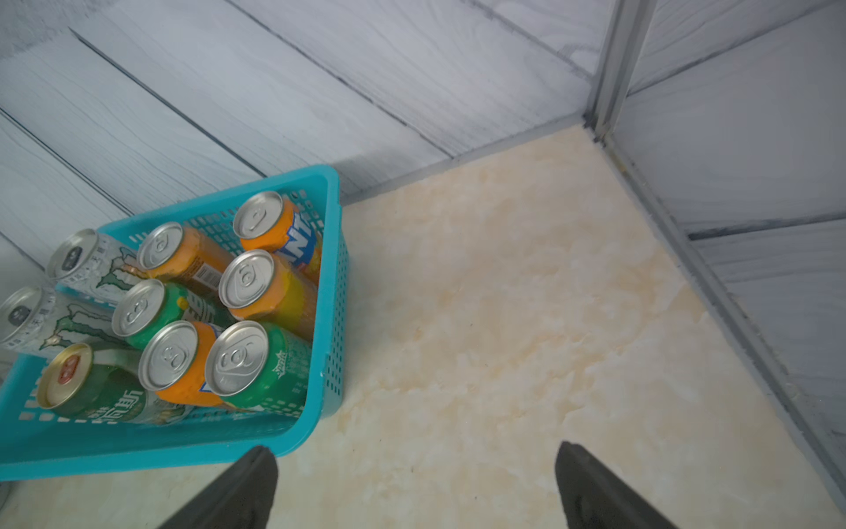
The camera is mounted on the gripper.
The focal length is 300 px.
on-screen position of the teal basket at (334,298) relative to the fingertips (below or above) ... Above.
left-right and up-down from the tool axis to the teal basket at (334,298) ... Left 0.073 m, down 0.039 m.
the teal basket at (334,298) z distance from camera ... 0.254 m.
